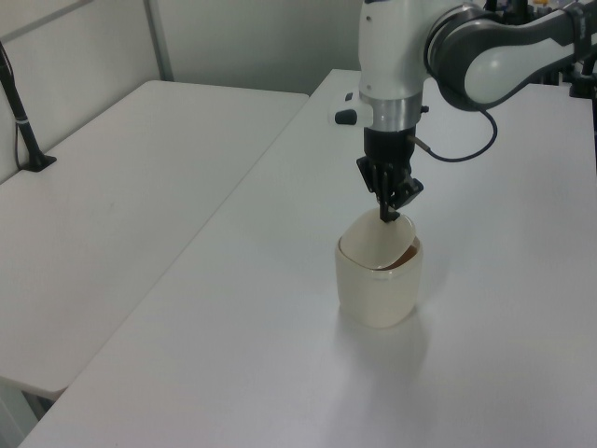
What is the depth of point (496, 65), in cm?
64.0
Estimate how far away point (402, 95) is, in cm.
74.6
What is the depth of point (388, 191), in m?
0.863
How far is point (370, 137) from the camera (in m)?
0.808
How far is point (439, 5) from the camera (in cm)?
70.6
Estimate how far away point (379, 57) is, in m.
0.717
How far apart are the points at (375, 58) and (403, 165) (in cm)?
17.0
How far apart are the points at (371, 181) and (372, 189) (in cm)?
1.2
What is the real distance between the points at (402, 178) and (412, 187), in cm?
1.9
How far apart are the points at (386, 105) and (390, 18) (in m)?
0.114
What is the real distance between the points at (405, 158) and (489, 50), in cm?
21.4
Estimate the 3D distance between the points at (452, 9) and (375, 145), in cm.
20.1
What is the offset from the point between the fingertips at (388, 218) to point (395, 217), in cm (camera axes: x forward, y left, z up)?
-1.7, -0.8, 0.1
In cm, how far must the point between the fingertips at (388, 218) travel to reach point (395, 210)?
3.0
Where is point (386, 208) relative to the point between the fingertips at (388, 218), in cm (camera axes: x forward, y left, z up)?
-2.9, 0.7, 1.6
